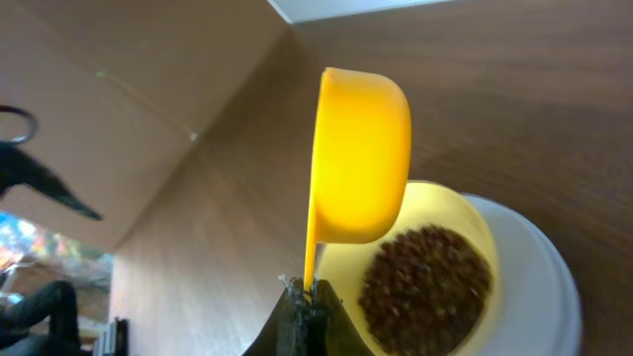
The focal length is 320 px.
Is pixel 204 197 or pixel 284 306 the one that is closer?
pixel 284 306

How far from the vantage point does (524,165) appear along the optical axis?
26.2 centimetres

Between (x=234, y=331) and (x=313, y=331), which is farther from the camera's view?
(x=234, y=331)

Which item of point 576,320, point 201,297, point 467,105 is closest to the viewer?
point 576,320

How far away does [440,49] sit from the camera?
41.1cm

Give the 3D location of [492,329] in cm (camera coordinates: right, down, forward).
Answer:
(10.1, 8.6, 18.0)

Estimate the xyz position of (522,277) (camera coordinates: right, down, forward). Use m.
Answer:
(0.122, 0.058, 0.186)

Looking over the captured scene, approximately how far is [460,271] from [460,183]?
11.3 cm

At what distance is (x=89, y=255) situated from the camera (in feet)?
7.712

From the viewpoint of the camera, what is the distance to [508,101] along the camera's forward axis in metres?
0.304

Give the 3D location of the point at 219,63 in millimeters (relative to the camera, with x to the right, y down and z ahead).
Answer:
(-254, -305, 858)

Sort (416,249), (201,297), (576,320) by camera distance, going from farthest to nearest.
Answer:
(201,297)
(416,249)
(576,320)

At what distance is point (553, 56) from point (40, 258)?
2.970 meters

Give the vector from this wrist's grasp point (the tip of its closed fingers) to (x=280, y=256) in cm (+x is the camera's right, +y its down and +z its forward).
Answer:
(-4.2, 6.4, 30.8)

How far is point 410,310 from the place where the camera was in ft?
0.688

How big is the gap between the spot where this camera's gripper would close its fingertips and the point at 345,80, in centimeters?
7.7

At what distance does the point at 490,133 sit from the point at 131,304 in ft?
2.214

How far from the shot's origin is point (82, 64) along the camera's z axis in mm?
733

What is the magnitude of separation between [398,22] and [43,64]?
0.759m

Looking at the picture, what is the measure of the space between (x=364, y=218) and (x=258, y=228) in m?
0.372

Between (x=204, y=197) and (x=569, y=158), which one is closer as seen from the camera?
(x=569, y=158)

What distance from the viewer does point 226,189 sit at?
60.9 cm

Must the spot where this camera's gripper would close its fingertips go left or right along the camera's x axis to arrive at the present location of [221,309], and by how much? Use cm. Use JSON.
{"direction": "left", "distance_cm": 12.3}

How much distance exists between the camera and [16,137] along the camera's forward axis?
0.722 m

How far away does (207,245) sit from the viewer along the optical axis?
540 millimetres

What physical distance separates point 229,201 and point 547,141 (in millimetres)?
467

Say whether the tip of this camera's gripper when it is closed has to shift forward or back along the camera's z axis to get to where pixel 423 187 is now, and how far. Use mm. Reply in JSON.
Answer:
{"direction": "forward", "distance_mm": 115}
